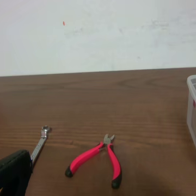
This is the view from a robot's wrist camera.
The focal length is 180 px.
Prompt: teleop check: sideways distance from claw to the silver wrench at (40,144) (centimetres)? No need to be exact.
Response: Left: 15 centimetres.

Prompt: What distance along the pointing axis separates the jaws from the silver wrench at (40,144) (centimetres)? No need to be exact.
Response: Roughly 19 centimetres.

